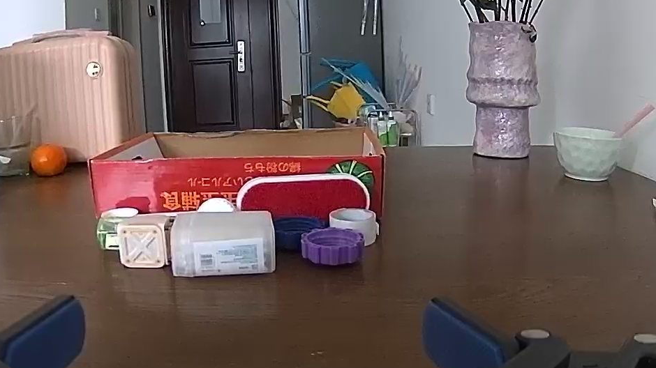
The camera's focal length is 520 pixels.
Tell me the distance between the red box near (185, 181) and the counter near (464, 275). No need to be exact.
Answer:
~304 mm
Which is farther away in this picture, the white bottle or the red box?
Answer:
The red box
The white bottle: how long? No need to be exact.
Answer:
~82 mm
